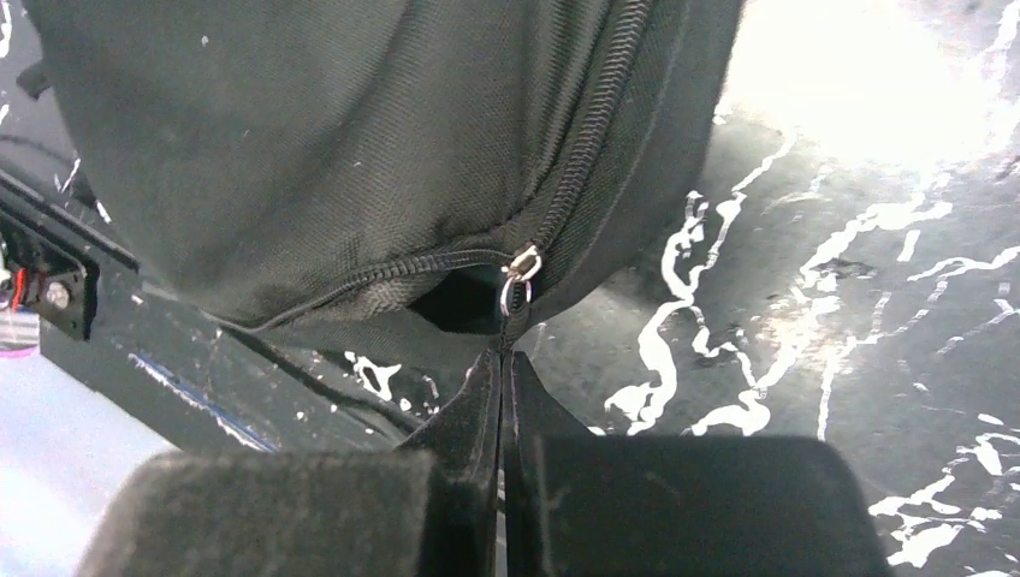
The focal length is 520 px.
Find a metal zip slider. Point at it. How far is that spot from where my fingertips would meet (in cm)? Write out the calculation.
Where the fingertips would meet: at (483, 355), depth: about 14.9 cm
Metal zip slider: at (522, 269), depth: about 14.3 cm
Forward = object depth - fingertip depth = 14.3 - 14.9 = -0.6 cm
Right of the fingertips: about 1.1 cm
Down from the fingertips: about -2.4 cm
Distance = sqrt(forward^2 + right^2 + down^2) = sqrt((-0.6)^2 + 1.1^2 + (-2.4)^2) = 2.7 cm
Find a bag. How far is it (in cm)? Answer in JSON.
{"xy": [377, 167], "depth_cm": 14.9}
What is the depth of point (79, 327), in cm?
38.4
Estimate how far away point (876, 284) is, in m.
0.20
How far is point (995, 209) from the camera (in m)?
0.18
